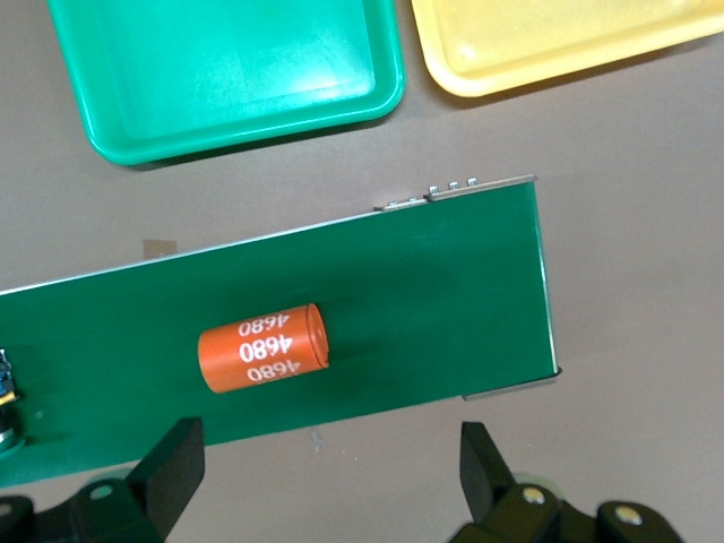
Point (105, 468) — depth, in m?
Point (105, 468) sits about 0.409m away.
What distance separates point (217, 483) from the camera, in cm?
About 41.9cm from the camera.
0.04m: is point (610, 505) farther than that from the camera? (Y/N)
Y
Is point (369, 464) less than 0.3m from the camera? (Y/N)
N
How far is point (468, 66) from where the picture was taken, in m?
That's 0.357m.
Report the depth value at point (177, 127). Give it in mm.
Estimated at 360mm.
